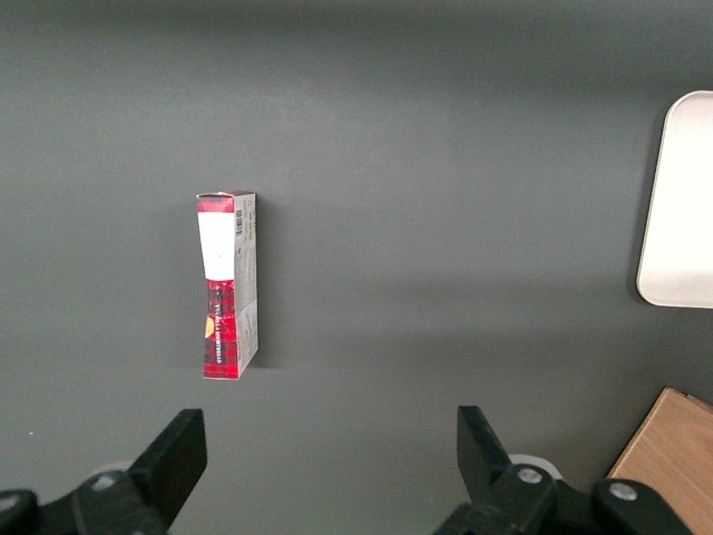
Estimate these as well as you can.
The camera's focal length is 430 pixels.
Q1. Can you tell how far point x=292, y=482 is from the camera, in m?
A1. 0.612 metres

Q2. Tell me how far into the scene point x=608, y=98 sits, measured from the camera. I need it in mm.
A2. 509 millimetres

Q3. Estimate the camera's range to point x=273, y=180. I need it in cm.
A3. 52.7 centimetres

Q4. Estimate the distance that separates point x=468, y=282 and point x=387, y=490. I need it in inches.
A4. 12.7 inches

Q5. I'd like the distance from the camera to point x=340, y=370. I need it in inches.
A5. 22.8 inches

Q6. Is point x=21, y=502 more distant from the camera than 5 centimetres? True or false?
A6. true

